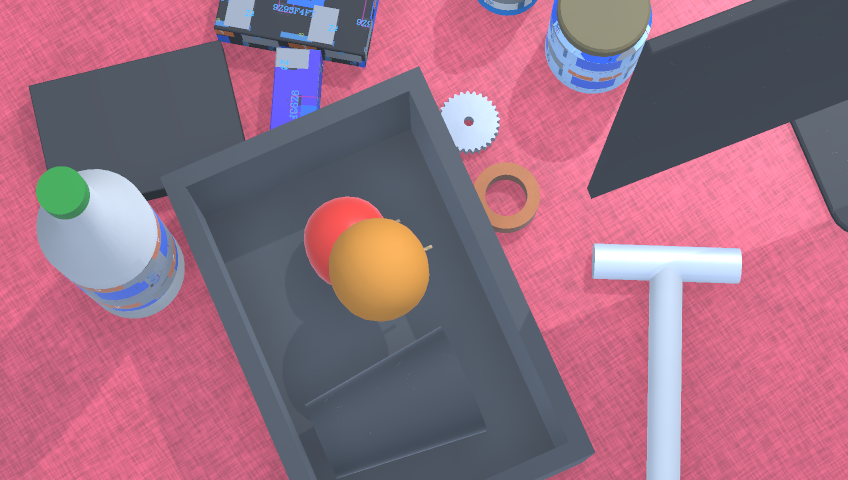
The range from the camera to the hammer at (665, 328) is 1.44 m.
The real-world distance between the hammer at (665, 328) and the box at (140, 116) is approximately 0.43 m.
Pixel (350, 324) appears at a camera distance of 1.46 m.
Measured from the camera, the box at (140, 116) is 1.46 m away.
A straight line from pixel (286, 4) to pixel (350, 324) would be 0.25 m long.
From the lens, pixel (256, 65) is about 1.50 m away.
